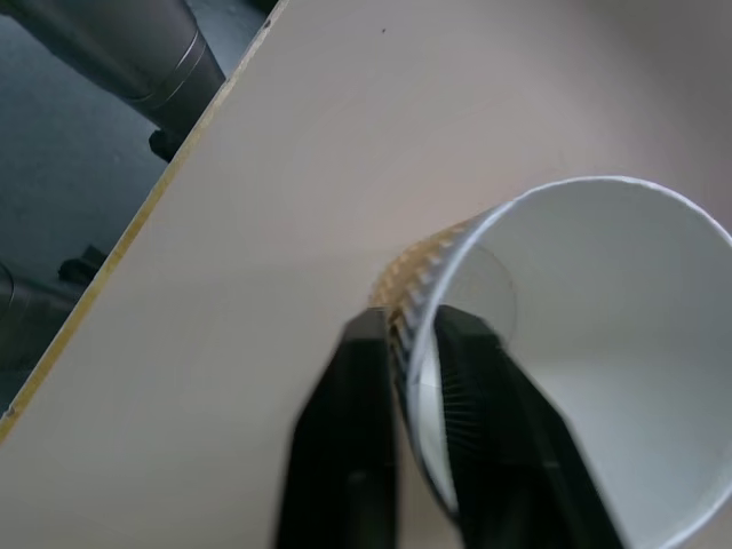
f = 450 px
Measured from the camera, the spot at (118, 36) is 29 cm away.
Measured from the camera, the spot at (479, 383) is 7 cm away.
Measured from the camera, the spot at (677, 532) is 8 cm away.
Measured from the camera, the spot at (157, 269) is 15 cm away.
